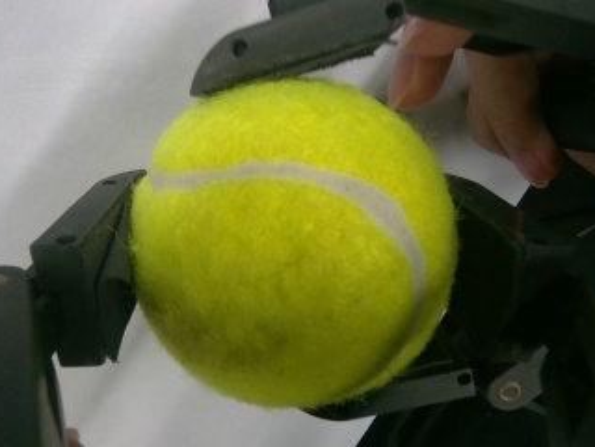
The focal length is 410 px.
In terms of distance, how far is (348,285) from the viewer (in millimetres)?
55

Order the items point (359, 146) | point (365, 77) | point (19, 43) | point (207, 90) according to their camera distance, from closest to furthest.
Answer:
point (359, 146)
point (207, 90)
point (19, 43)
point (365, 77)

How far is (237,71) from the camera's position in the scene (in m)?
0.077

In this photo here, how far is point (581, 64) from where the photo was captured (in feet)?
0.429

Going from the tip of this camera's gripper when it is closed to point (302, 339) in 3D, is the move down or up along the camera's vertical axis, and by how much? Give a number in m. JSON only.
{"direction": "down", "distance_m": 0.021}

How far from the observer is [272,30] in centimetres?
7.5

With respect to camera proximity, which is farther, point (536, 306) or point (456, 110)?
point (456, 110)

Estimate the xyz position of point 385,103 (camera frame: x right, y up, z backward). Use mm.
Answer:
(36, 50, -170)

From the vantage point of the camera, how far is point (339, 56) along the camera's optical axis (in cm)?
8.2

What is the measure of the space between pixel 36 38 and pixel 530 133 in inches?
6.65

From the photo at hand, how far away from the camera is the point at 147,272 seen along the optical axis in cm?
6.4

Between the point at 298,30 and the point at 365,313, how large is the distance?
53 millimetres

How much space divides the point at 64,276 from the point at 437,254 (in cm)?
6.0

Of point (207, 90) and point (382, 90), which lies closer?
point (207, 90)

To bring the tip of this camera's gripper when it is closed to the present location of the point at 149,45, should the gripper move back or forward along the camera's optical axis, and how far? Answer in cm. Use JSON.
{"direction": "forward", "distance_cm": 2.6}

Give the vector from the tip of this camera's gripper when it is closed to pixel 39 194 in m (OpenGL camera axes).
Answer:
(-0.084, 0.005, -0.024)

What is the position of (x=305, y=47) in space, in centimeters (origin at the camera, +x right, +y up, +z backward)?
(0.1, 3.4, -7.8)

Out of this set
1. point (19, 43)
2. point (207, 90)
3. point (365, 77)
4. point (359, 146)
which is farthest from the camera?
point (365, 77)

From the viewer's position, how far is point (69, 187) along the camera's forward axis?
135mm

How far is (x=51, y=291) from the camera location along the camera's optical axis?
0.064 m

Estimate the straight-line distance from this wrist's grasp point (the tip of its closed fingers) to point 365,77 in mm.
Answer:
84

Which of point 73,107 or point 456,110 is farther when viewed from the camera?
point 456,110

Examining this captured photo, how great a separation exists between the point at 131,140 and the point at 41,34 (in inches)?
1.66

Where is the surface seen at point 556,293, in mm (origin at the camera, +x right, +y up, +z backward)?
(43, -12, -71)

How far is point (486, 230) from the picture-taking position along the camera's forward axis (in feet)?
0.247

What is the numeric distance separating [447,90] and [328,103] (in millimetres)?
137
